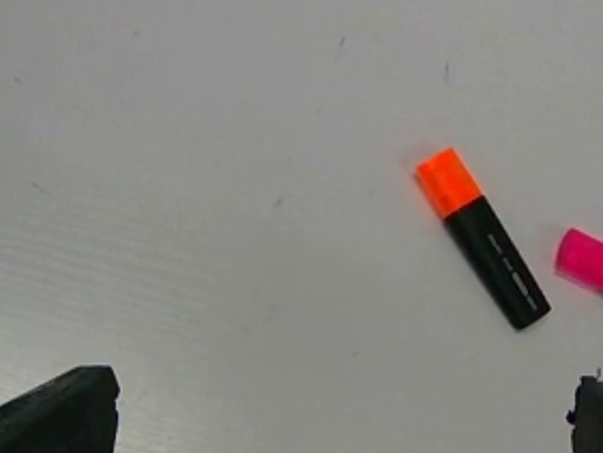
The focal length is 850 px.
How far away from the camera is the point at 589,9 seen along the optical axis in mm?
533

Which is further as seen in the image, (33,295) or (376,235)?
(376,235)

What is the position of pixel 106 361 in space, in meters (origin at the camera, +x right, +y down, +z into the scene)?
(-0.089, 0.062, 0.391)

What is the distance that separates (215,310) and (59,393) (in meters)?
0.28

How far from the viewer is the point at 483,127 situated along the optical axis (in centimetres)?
48.3

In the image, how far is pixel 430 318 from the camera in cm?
43.4

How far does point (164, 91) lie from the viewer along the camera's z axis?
445mm

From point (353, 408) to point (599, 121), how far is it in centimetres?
23.9

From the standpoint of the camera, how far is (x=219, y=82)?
454mm

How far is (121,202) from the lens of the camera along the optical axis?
0.42 metres

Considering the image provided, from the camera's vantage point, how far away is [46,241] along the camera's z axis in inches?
15.93

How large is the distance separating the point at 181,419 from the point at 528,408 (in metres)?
0.18

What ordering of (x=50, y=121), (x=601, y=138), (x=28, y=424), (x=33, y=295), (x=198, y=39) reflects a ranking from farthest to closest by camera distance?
(x=601, y=138) → (x=198, y=39) → (x=50, y=121) → (x=33, y=295) → (x=28, y=424)

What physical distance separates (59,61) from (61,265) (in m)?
0.11

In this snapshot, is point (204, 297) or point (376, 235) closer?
point (204, 297)

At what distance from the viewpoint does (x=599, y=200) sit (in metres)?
0.48

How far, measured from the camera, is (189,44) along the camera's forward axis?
0.46 metres

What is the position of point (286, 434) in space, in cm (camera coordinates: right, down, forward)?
(-0.7, 9.9, 39.7)

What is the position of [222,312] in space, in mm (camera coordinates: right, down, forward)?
(-38, 42, 411)

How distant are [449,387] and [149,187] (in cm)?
18.1

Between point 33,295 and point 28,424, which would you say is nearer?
point 28,424

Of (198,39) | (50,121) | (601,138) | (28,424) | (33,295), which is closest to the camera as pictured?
(28,424)

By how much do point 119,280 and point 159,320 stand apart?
27mm
